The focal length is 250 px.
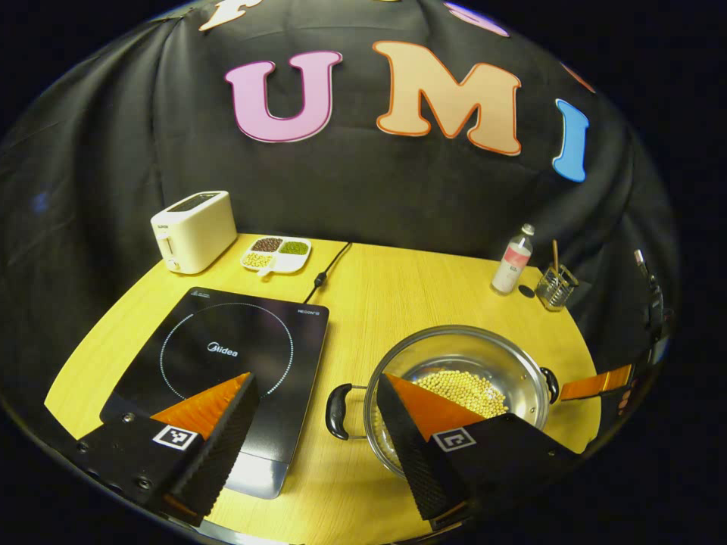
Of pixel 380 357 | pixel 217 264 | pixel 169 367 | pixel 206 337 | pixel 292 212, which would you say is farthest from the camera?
pixel 292 212

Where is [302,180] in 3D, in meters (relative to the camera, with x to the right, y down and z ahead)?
(-0.138, -0.254, 0.531)

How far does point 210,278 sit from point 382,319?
0.370 m

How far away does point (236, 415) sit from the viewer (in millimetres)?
88

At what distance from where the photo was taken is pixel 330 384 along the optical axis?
0.947ft

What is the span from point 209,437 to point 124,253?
0.782m

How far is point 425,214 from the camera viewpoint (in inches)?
22.12

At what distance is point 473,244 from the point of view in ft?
1.962

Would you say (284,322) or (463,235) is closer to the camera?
(284,322)

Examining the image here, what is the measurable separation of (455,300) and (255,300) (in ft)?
1.254

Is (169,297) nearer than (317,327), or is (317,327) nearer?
(317,327)

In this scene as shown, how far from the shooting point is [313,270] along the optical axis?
20.05 inches

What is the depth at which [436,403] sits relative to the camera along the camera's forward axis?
4.24 inches

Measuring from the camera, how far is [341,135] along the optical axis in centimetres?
45.3

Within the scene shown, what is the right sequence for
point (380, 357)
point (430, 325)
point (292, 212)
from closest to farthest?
point (380, 357)
point (430, 325)
point (292, 212)

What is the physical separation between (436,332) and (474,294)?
0.264 metres

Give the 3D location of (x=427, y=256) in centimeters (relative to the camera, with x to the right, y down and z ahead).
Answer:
(16.6, -4.5, 60.8)

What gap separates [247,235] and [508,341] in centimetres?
66.3

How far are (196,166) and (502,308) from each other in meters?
0.870

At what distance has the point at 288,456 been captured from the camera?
0.542ft

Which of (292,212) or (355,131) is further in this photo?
(292,212)

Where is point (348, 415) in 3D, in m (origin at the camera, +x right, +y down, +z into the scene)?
(-0.010, 0.194, 0.245)

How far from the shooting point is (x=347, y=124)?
434mm
